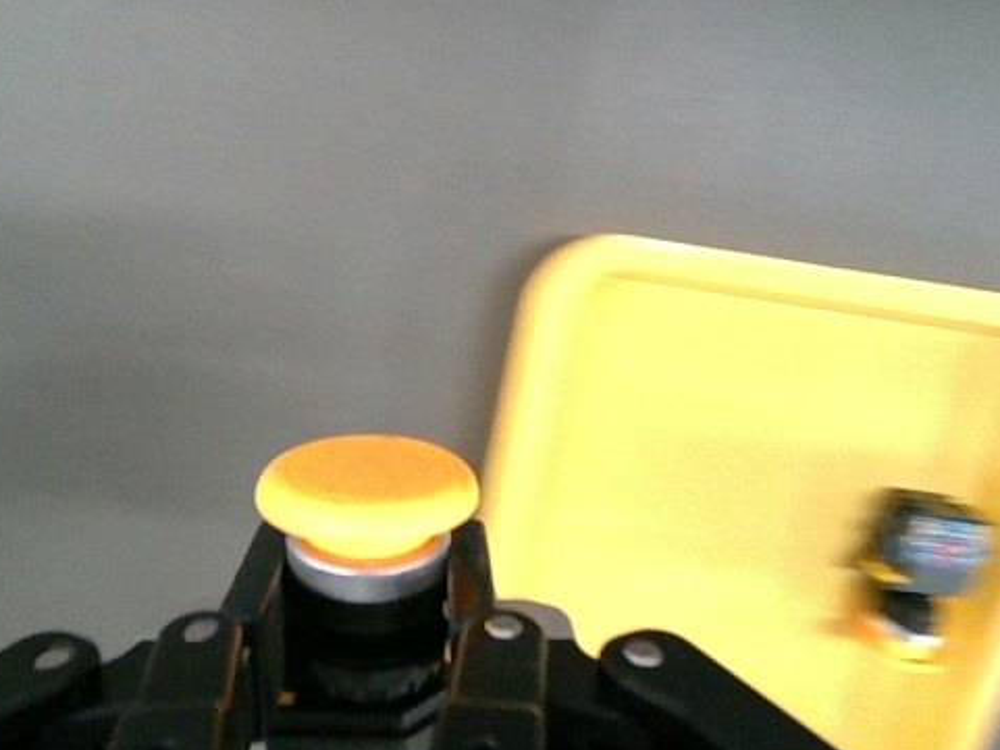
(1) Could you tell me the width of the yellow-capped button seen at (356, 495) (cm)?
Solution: 3.8cm
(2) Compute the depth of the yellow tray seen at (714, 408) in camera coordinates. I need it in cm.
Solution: 37.3cm
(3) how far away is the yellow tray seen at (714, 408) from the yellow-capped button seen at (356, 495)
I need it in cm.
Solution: 28.2cm
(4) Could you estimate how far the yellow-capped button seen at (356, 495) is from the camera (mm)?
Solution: 137mm
